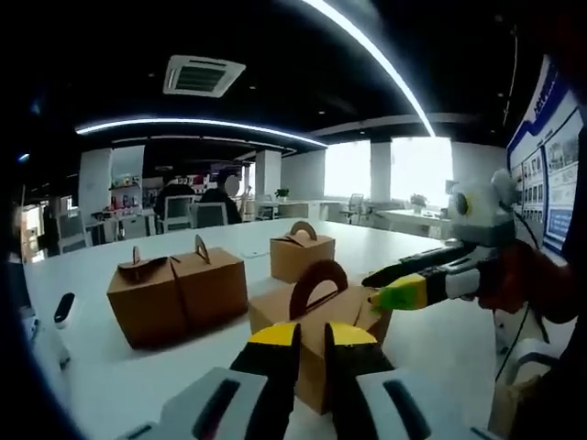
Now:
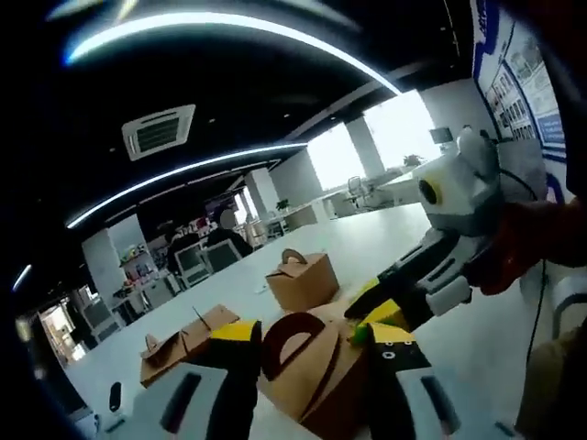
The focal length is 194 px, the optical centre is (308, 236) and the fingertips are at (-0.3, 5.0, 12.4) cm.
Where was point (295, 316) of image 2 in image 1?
[326, 264]
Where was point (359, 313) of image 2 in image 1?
[375, 285]
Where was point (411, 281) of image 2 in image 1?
[432, 266]
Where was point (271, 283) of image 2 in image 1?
[275, 247]
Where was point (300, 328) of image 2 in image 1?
[331, 277]
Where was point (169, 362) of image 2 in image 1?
[151, 281]
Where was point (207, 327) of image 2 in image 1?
[206, 261]
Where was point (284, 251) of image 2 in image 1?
[297, 223]
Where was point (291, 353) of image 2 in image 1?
[316, 300]
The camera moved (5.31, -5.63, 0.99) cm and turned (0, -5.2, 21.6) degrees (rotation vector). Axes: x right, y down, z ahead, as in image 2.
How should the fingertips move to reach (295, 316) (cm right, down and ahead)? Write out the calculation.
Same point in image 1: (326, 264)
Lens distortion: too large to triangulate
Depth by eye: about 15.5 cm
Right of the camera: about -1.1 cm
Down from the camera: about 6.8 cm
From the fingertips = (right, down, depth) - fingertips = (-1.1, 6.8, 15.5) - (-0.3, 5.0, 12.4) = (-0.8, 1.8, 3.1) cm
Would the fingertips close on that exact spot? no
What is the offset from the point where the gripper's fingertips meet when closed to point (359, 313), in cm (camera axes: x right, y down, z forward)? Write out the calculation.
Same point in image 1: (375, 285)
Lens distortion: too large to triangulate
Depth by eye: about 17.4 cm
Right of the camera: about 5.0 cm
Down from the camera: about 7.6 cm
From the fingertips = (right, down, depth) - fingertips = (5.0, 7.6, 17.4) - (-0.3, 5.0, 12.4) = (5.3, 2.6, 5.0) cm
Would the fingertips close on that exact spot? no
